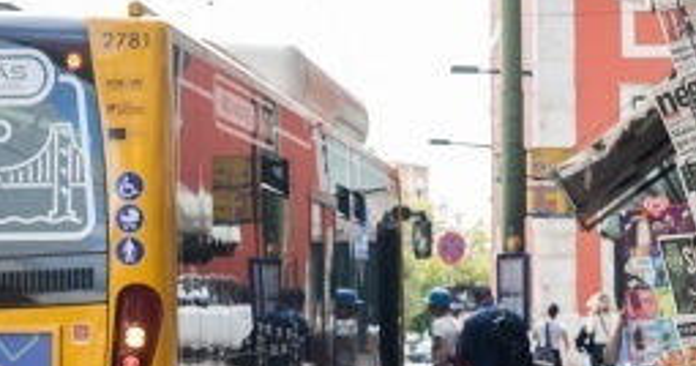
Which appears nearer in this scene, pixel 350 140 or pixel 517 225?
pixel 350 140

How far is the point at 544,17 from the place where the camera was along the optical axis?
5742 cm

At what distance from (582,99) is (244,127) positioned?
45222 millimetres

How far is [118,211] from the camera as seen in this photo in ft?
31.7

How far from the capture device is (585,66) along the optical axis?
2235 inches

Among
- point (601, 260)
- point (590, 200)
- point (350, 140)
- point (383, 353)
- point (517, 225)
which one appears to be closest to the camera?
point (590, 200)

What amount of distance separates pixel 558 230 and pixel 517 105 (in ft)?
109

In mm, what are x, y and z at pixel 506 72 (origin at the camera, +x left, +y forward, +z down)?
(-1774, 25149, -1239)

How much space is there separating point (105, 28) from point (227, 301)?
2.00 meters

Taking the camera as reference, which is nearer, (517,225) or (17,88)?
(17,88)

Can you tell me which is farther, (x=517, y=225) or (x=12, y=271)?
(x=517, y=225)

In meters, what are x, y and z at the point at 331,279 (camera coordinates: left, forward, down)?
(0.11, 15.41, 0.66)

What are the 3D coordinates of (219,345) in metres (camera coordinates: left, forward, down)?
(0.62, 10.99, 0.79)

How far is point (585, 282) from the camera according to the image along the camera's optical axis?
57.0 meters

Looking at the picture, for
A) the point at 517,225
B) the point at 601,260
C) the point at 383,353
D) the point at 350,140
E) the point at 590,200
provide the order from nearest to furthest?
the point at 590,200 < the point at 350,140 < the point at 383,353 < the point at 517,225 < the point at 601,260

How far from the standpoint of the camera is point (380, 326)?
19107mm

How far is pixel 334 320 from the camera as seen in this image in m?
15.5

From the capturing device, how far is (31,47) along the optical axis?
9804mm

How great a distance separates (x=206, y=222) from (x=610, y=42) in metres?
47.1

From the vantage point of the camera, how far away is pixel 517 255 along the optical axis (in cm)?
2314

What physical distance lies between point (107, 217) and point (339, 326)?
625 cm

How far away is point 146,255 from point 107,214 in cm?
24

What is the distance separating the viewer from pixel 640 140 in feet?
29.1
